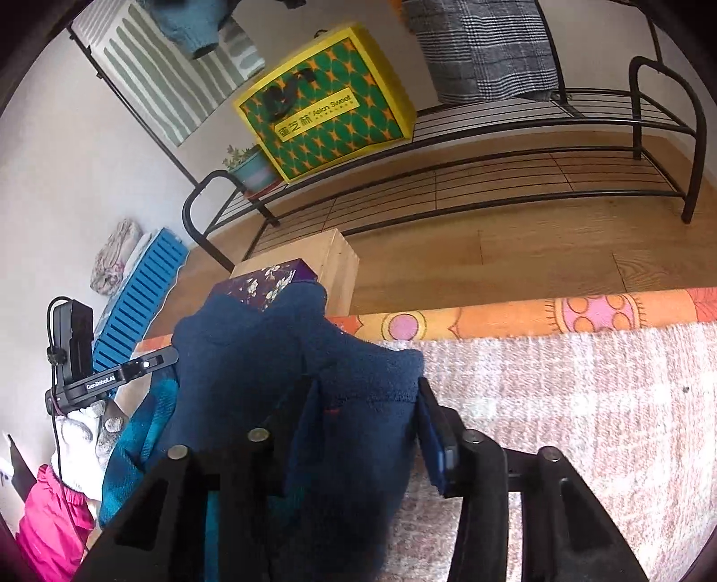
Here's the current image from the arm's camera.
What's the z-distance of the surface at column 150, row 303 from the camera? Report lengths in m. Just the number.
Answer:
1.376
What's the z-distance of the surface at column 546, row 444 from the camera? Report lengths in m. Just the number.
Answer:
0.080
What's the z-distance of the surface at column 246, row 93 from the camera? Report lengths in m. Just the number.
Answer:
0.396
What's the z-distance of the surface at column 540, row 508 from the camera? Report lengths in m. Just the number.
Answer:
0.044
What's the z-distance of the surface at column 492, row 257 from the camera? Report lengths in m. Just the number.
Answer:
0.498
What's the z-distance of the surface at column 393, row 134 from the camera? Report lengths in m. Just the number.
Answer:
0.435
